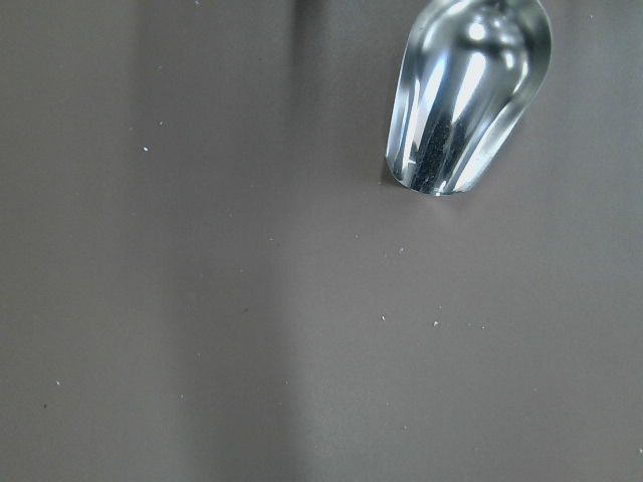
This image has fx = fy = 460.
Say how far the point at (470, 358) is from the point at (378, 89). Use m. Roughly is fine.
0.22
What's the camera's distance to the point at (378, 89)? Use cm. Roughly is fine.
36
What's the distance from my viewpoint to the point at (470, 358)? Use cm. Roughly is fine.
36
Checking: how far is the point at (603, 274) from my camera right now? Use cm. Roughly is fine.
36
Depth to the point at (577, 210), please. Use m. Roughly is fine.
0.36
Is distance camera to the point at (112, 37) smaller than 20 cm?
no
